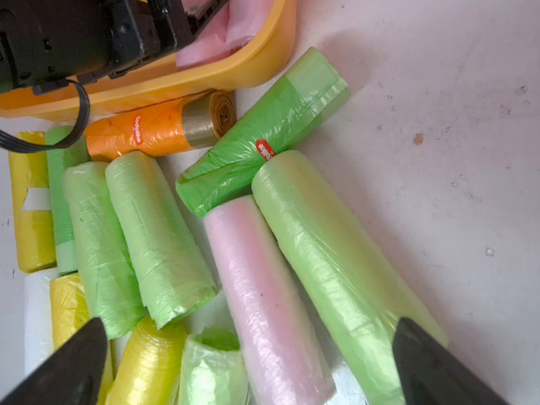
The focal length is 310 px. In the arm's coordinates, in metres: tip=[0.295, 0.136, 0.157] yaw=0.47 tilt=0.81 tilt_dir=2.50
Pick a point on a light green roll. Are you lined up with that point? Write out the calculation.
Light green roll: at (338, 261)
Spot straight below the gripper: (323, 291)
Error right in the image ≈ 0.011 m
Error up in the image ≈ 0.017 m
Image right, in the arm's axes = (cos(yaw), sin(yaw)) = (cos(0.47), sin(0.47)) = (0.892, 0.453)
Image up, in the arm's axes = (-sin(yaw), cos(yaw)) = (-0.453, 0.892)
Move = error right × image right + error up × image up = 0.011 × (0.892, 0.453) + 0.017 × (-0.453, 0.892) = (0.002, 0.020) m
Target = tip + move = (0.295, 0.136) + (0.002, 0.020) = (0.297, 0.156) m
Distance to move = √(0.002² + 0.020²) = 0.02010 m
Lined up (within 0.02 m)? 0.02010 ≥ 0.02, so no
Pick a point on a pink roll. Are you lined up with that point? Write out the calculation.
Pink roll: at (261, 290)
Spot straight below the gripper: (323, 291)
Error right in the image ≈ -0.040 m
Error up in the image ≈ -0.001 m
Image right, in the arm's axes = (cos(yaw), sin(yaw)) = (cos(0.47), sin(0.47)) = (0.892, 0.453)
Image up, in the arm's axes = (-sin(yaw), cos(yaw)) = (-0.453, 0.892)
Move = error right × image right + error up × image up = -0.040 × (0.892, 0.453) + (-0.001) × (-0.453, 0.892) = (-0.035, -0.019) m
Target = tip + move = (0.295, 0.136) + (-0.035, -0.019) = (0.260, 0.117) m
Distance to move = √((-0.035)² + (-0.019)²) = 0.040 m
Lined up (within 0.02 m)? 0.040 ≥ 0.02, so no
